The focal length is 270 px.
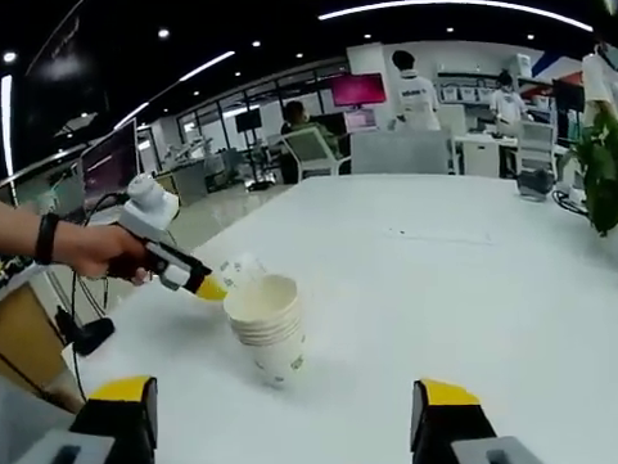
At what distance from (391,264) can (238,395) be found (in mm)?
343

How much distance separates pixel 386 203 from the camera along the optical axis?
0.790 m

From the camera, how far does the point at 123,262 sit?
287mm

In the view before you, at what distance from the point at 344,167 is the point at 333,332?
6.614 feet

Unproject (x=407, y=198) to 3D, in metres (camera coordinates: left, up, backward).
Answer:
(-0.311, 0.107, -0.806)

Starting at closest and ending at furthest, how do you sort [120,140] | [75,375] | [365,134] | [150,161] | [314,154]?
[75,375] → [120,140] → [365,134] → [314,154] → [150,161]

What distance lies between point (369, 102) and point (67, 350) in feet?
10.057

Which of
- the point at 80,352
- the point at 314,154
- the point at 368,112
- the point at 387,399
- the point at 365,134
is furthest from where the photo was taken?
the point at 368,112

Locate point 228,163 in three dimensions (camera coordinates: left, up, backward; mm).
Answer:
(1517, 1319, -4891)

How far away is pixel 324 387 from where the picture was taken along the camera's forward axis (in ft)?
0.861

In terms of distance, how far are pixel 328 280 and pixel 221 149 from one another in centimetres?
525.5

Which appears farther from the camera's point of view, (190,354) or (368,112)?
(368,112)

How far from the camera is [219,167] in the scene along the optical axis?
15.839 ft

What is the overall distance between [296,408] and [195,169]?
16.019 ft

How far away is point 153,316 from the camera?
0.427 metres

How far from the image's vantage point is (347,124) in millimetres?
2827

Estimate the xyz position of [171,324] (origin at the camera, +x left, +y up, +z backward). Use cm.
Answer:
(23.4, -15.7, -40.1)

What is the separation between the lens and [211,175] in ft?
15.701

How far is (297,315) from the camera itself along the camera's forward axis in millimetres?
244

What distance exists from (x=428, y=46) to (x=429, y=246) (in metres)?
4.790

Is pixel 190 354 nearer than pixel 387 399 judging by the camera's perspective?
No

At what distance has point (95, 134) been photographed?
431.8 centimetres

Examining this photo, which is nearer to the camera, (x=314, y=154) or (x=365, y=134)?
(x=365, y=134)
